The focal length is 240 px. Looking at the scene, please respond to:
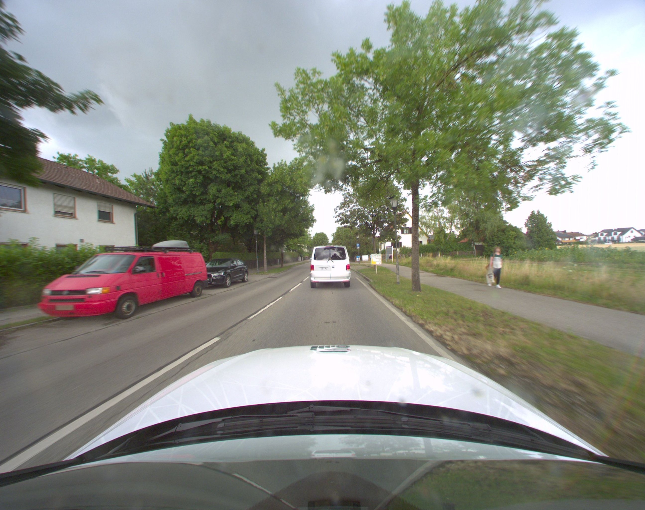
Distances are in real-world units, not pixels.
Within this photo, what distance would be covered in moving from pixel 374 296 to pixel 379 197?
18.6 feet

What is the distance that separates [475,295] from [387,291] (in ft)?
9.89

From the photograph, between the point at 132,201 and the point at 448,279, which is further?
the point at 132,201

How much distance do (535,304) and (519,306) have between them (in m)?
0.63

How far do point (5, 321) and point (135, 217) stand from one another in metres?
13.9

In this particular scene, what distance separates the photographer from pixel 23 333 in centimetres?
550

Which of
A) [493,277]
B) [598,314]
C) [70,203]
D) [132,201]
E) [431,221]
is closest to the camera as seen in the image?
[598,314]

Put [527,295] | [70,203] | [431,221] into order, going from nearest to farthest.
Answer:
[527,295], [70,203], [431,221]

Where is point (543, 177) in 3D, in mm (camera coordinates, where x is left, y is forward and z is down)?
(-6448, 7198, -2245)

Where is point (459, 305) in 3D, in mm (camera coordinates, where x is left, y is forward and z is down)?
(-3732, 6795, 1438)

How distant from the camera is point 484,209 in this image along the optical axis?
8977 mm

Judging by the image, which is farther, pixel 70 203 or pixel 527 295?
pixel 70 203

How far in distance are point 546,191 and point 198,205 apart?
70.9ft

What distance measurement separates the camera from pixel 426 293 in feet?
27.5

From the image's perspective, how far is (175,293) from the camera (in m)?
8.72

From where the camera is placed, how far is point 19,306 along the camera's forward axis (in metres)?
8.28

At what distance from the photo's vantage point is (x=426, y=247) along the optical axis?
40419 millimetres

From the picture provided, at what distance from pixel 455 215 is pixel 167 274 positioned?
39.2 meters

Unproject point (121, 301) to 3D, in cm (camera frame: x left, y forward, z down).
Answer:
(564, 660, 130)

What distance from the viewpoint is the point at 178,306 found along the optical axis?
834 centimetres

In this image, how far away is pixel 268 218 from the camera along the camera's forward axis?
68.0 feet

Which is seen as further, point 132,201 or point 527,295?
point 132,201

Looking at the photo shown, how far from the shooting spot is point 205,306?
314 inches
